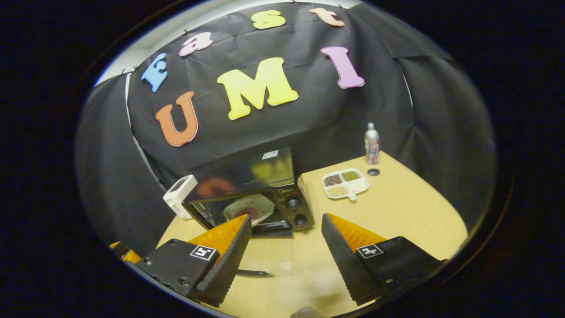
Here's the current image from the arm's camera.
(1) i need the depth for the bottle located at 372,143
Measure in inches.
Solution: 18.9 in
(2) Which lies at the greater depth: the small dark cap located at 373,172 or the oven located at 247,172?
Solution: the small dark cap
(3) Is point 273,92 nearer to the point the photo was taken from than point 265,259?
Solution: no
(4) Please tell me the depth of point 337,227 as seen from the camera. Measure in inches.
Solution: 4.3 in
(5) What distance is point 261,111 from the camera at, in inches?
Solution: 24.2 in
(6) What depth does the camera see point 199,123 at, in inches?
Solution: 24.2 in
